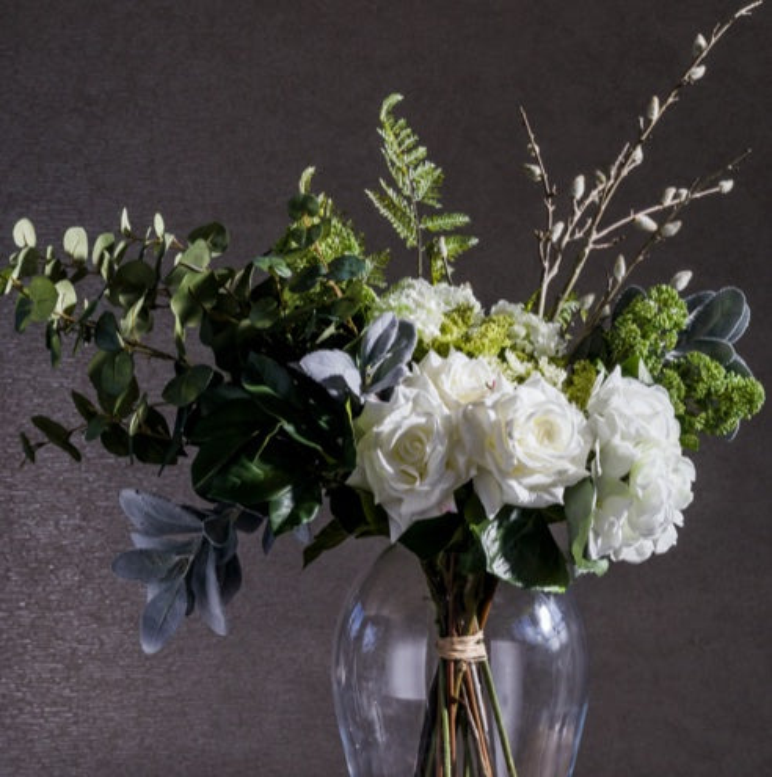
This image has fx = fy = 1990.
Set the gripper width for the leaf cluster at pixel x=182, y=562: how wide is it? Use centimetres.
Approx. 11.6 centimetres
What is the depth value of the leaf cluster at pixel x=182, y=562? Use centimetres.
Approx. 156.3 centimetres
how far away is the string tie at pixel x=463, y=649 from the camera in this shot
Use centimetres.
Approx. 158.5 centimetres
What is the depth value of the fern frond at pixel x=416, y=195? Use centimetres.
Approx. 164.5 centimetres
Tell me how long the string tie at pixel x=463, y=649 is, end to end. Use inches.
Approx. 1.5 inches
